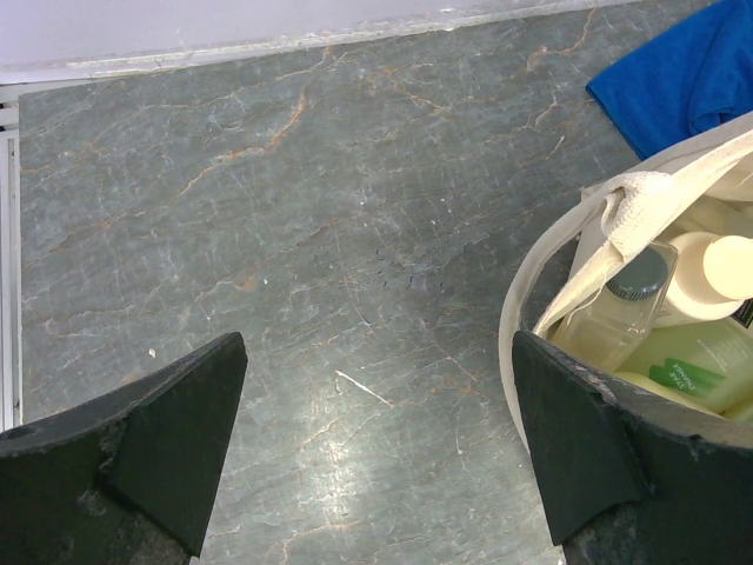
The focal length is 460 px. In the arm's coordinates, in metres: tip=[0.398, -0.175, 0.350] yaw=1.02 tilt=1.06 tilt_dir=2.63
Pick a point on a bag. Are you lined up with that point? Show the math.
Bag: pixel (624, 212)
Going straight down, the gripper lands at: (400, 357)
Error right in the picture ≈ 0.106 m
Error up in the picture ≈ 0.057 m
Picture right, in the arm's axes = (cos(yaw), sin(yaw)) = (cos(1.02), sin(1.02)) = (0.523, 0.852)
Picture up, in the arm's axes = (-sin(yaw), cos(yaw)) = (-0.852, 0.523)
Move = error right · picture right + error up · picture up = 0.106 · (0.523, 0.852) + 0.057 · (-0.852, 0.523) = (0.007, 0.120) m
Goal = tip + move = (0.398, -0.175) + (0.007, 0.120) = (0.405, -0.055) m
Length of the move = √(0.007² + 0.120²) = 0.120 m
Lined up (within 0.02 m)? 0.120 ≥ 0.02, so no
